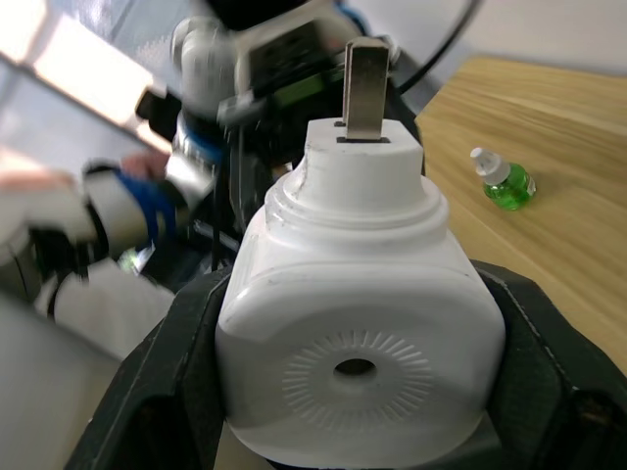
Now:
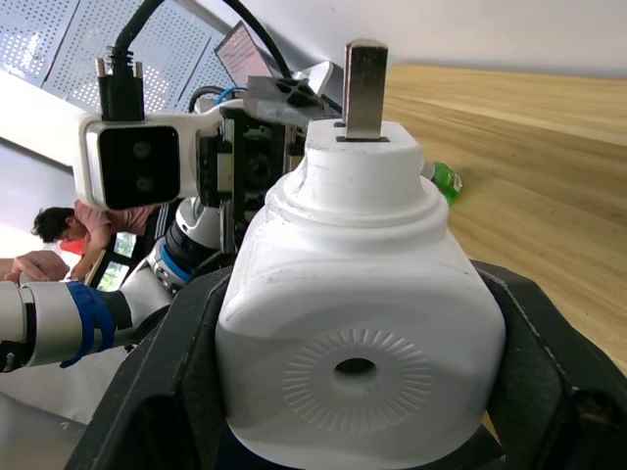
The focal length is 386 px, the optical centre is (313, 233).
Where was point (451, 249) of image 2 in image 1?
on the gripper
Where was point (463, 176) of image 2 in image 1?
[538, 180]
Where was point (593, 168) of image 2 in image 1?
out of view
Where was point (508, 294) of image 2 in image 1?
on the gripper
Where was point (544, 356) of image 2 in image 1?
on the gripper
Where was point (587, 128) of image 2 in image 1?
out of view
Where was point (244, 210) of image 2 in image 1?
hidden
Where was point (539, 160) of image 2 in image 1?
out of view
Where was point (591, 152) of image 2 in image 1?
out of view
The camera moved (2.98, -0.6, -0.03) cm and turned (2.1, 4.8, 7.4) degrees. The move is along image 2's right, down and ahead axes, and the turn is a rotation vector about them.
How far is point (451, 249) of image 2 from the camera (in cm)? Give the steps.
Same point in image 1: it moves with the camera, so can't triangulate
Depth: about 7.5 cm
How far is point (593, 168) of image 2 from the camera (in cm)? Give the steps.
Same point in image 1: out of view, so can't triangulate
Depth: about 32.6 cm
